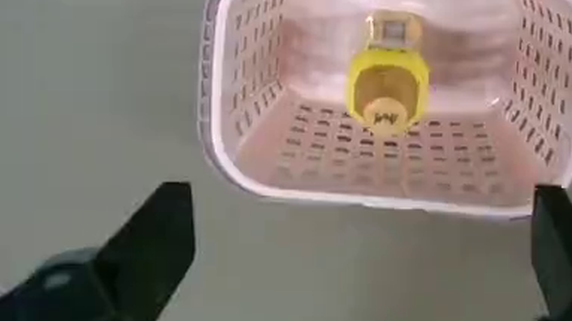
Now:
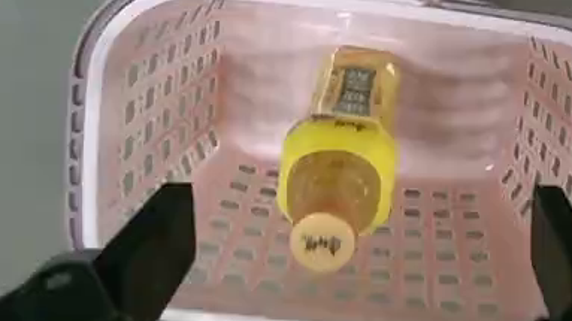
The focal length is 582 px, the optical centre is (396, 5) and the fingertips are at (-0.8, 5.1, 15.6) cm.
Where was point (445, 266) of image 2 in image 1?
[463, 165]
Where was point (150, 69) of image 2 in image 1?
[246, 21]
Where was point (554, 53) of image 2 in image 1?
[539, 3]
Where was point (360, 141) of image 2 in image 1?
[404, 59]
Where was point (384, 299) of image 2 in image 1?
[420, 183]
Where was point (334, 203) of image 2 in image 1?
[392, 92]
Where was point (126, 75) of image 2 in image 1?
[235, 22]
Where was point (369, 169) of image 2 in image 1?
[411, 76]
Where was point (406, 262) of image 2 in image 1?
[434, 163]
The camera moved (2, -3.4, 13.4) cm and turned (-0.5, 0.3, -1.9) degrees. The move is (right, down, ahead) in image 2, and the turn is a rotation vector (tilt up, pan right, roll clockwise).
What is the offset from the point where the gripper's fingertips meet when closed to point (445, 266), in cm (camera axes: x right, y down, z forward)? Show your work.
In image 1: (463, 165)
Lens distortion: small
Corrected for the turn = (463, 165) rotated by (0.5, -0.3, 1.9) degrees = (455, 162)
Shift in y = 162 − 266 = -104 px
Pixels from centre = 162 − 5 = 157 px
Depth = (focal length × move down − pixels from centre × move ahead) ÷ shift = (582 × (-3.4) − 157 × 13.4) ÷ (-104) = (-1978.8 − 2103.8) ÷ (-104) = -4082.6 ÷ (-104) = 39.3 cm
Right of the camera = (x − centre x) × depth ÷ focal length = (445 − 396) × 39.3 ÷ 582 = 3.3 cm
Down from the camera = (y − centre y) × depth ÷ focal length = (266 − 5) × 39.3 ÷ 582 = 17.6 cm
From the fingertips = (right, down, depth) − fingertips = (3.3, 17.6, 39.3) − (-0.8, 5.1, 15.6) = (4.1, 12.5, 23.7) cm
Between the fingers? no
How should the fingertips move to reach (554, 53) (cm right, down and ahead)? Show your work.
In image 1: (539, 3)
Lens distortion: small
Corrected for the turn = (539, 3) rotated by (0.5, -0.3, 1.9) degrees = (536, 3)
Shift in y = 3 − 53 = -50 px
Pixels from centre = 3 − 5 = -2 px
Depth = (focal length × move down − pixels from centre × move ahead) ÷ shift = (582 × (-3.4) − (-2) × 13.4) ÷ (-50) = (-1978.8 − (-26.8)) ÷ (-50) = -1952 ÷ (-50) = 39.0 cm
Right of the camera = (x − centre x) × depth ÷ focal length = (554 − 396) × 39.0 ÷ 582 = 10.6 cm
Down from the camera = (y − centre y) × depth ÷ focal length = (53 − 5) × 39.0 ÷ 582 = 3.2 cm
From the fingertips = (right, down, depth) − fingertips = (10.6, 3.2, 39.0) − (-0.8, 5.1, 15.6) = (11.4, -1.9, 23.4) cm
Between the fingers? no
